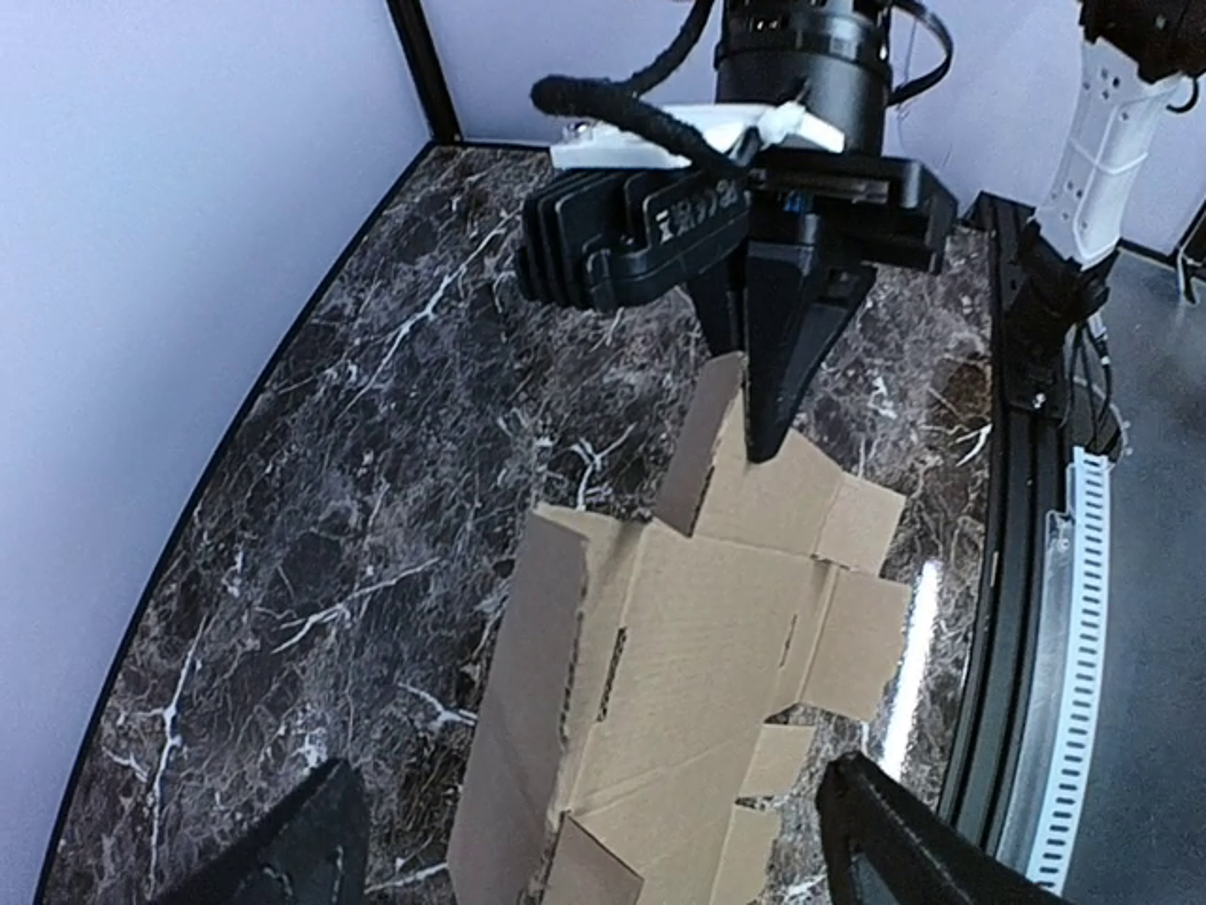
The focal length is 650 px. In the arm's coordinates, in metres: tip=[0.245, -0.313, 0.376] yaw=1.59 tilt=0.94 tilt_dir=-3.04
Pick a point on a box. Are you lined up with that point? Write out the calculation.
Box: pixel (654, 640)
Where the gripper would land if lowered vertically: (644, 792)
Error right in the picture: about 0.007 m
Error up in the picture: about 0.047 m
Picture right, in the arm's axes = (cos(yaw), sin(yaw)) = (cos(1.59), sin(1.59)) = (-0.019, 1.000)
Picture up, in the arm's axes = (-sin(yaw), cos(yaw)) = (-1.000, -0.019)
Move = error right * picture right + error up * picture up = 0.007 * (-0.019, 1.000) + 0.047 * (-1.000, -0.019) = (-0.047, 0.006) m
Goal = tip + move = (0.245, -0.313) + (-0.047, 0.006) = (0.198, -0.307) m
Distance to move = sqrt((-0.047)^2 + 0.006^2) = 0.047 m
Lined up (within 0.02 m)? 0.047 >= 0.02, so no
